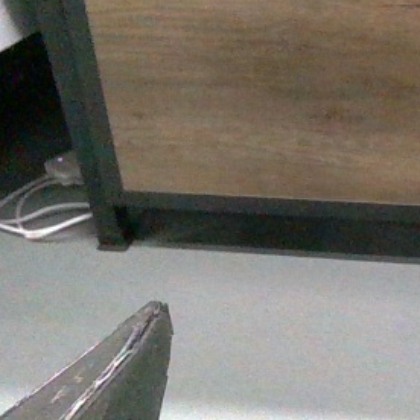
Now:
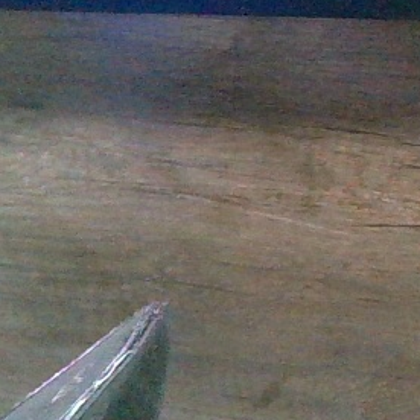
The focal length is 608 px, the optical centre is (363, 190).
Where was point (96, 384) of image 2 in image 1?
on the gripper
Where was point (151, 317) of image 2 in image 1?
on the gripper
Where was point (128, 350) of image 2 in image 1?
on the gripper
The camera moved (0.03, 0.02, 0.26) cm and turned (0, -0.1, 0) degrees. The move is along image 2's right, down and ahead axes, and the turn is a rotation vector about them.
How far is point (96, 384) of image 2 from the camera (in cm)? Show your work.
Same point in image 1: it moves with the camera, so can't triangulate
Depth by eye ≈ 7.7 cm
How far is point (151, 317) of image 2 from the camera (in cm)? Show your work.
Same point in image 1: it moves with the camera, so can't triangulate
Depth by eye ≈ 9.3 cm
